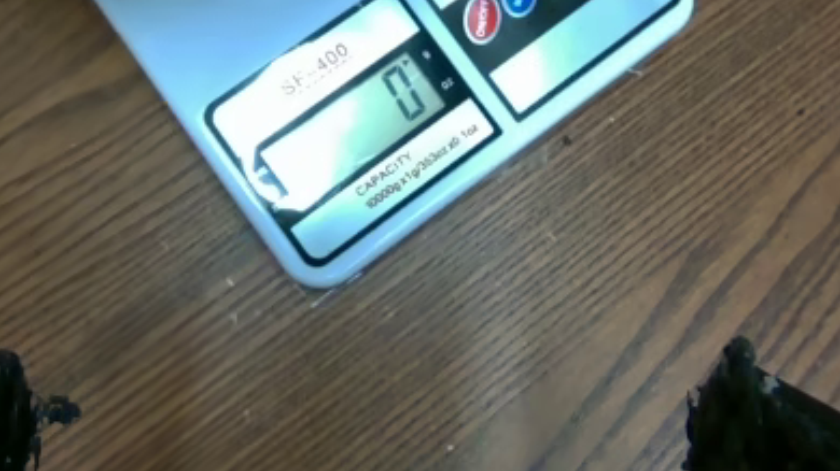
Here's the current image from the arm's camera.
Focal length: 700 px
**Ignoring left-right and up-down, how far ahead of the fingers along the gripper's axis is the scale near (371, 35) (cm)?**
12.7 cm

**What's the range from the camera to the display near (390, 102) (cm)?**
20.3 cm

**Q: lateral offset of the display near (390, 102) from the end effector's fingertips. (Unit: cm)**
0.4 cm to the right

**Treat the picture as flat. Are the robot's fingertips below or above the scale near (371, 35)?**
below

